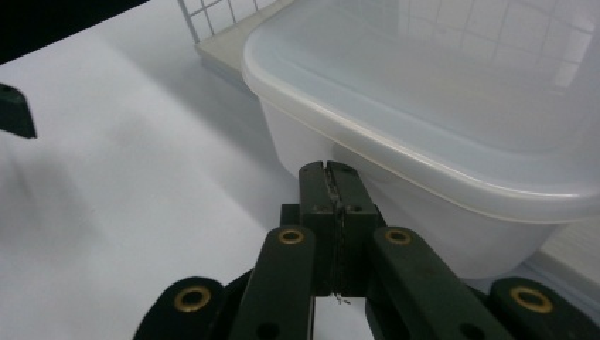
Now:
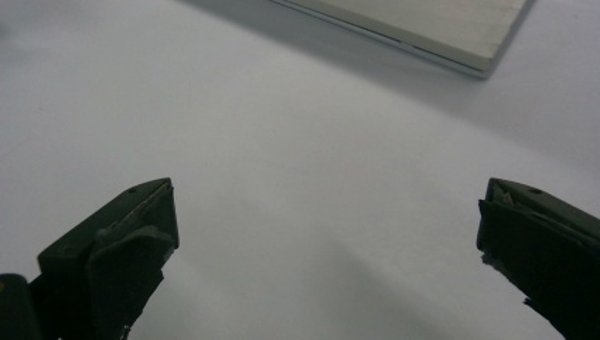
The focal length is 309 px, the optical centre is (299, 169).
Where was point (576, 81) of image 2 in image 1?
out of view
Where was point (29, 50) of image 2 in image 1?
[30, 244]
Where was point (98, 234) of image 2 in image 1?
on the gripper
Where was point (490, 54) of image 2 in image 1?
out of view
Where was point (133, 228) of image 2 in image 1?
on the gripper
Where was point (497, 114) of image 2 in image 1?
out of view
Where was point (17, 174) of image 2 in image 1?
out of view
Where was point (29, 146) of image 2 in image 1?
out of view
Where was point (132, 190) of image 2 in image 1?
on the gripper
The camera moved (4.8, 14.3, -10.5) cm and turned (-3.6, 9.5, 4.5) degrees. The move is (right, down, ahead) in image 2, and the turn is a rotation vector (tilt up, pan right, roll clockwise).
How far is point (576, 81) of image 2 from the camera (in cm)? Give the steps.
Match in image 1: out of view, so can't triangulate
Depth ≈ 20.1 cm
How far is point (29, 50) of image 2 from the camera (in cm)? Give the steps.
Match in image 1: (30, 244)
Lens distortion: small
With the camera's turn undone = (30, 244) rotated by (3.6, -9.5, -4.5) degrees = (-62, 262)
Disparity in y = 262 - 50 = 212 px
Pixels from centre = 262 - 169 = 93 px
Depth = (focal length × move down - pixels from centre × move ahead) / disparity = (309 × 14.3 - 93 × (-10.5)) / 212 = (4418.7 - (-976.5)) / 212 = 5395.2 / 212 = 25.4 cm
